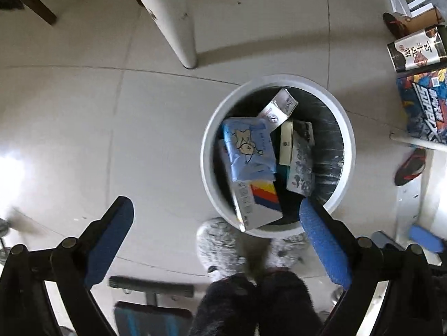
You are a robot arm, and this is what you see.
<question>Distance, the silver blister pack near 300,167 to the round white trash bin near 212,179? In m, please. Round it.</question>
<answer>Estimated: 0.15 m.</answer>
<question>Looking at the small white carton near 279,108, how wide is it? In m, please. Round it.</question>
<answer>Close to 0.04 m.</answer>
